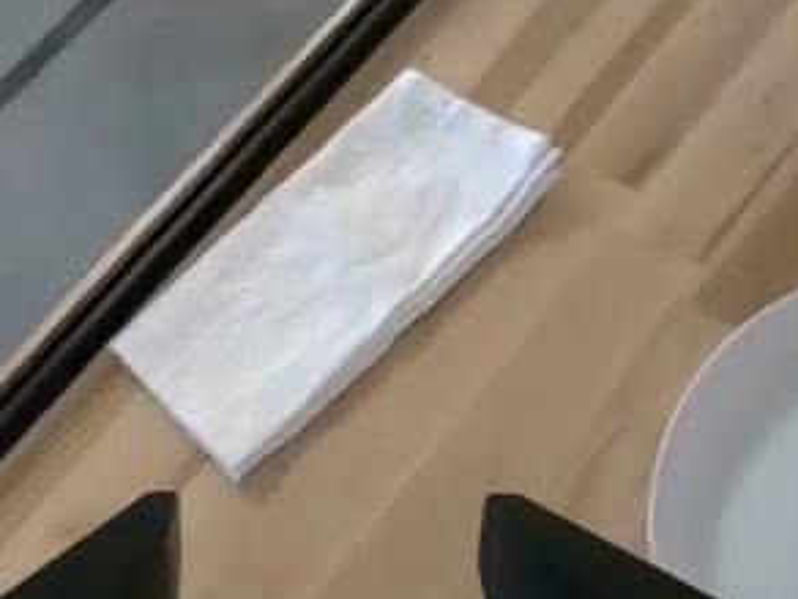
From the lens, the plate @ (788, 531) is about 365 millimeters away.
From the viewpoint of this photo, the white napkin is 467 millimeters away.
